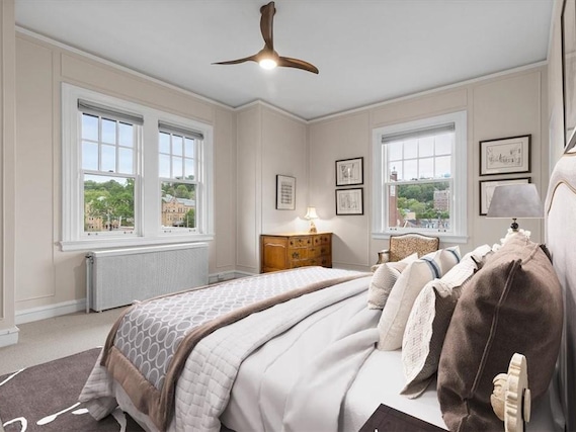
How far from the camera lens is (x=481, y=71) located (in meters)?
4.04

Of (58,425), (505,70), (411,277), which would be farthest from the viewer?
(505,70)

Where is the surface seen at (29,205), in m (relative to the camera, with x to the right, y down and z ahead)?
(-2.57, -0.10, 3.33)

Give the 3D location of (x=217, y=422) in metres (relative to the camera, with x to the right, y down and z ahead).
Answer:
(-0.25, 0.73, 1.18)

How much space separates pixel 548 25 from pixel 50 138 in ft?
16.5

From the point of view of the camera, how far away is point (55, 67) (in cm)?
349

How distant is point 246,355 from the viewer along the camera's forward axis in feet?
4.09

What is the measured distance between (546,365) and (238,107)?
17.1 ft

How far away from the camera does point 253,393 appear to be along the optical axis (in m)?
1.14

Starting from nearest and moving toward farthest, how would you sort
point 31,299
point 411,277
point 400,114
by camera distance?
point 411,277 < point 31,299 < point 400,114

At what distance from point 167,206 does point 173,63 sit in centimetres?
182

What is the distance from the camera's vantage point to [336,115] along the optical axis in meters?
5.59

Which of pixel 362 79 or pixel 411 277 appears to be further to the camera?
pixel 362 79

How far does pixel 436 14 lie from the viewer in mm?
2937

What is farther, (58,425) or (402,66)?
(402,66)

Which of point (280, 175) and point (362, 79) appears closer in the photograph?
point (362, 79)

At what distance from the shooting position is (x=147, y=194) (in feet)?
14.0

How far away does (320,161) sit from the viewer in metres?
5.86

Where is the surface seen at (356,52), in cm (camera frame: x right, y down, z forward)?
(75, -178, 360)

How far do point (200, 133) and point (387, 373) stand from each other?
4.51m

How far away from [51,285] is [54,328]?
1.75 feet

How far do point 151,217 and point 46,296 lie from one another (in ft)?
4.59

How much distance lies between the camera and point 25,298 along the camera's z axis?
3.32m
